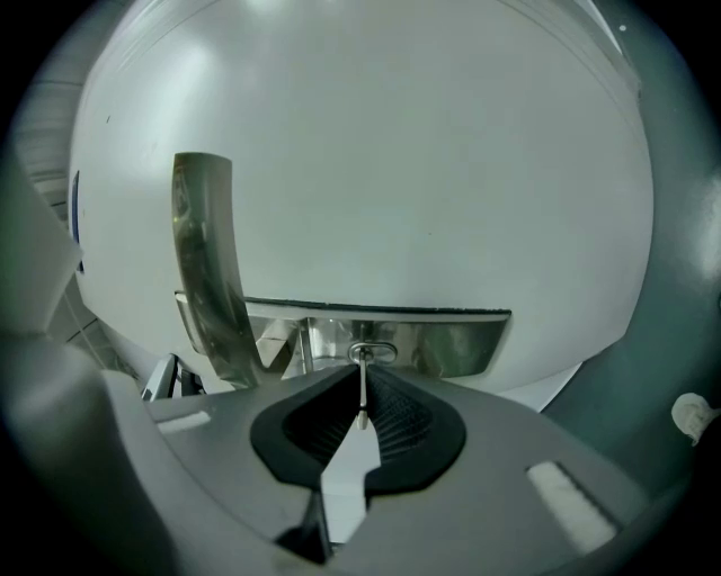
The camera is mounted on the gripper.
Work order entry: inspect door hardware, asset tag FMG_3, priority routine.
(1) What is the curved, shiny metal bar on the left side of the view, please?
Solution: It appears to be a metal handle.
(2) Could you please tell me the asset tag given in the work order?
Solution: FMG_3
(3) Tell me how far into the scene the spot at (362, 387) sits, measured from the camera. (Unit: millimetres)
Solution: approximately 99 mm
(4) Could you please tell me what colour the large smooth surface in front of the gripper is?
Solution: The large smooth surface is white or pale grey.
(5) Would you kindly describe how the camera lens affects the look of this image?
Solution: The image has a wide fisheye distortion with dark, rounded corners.
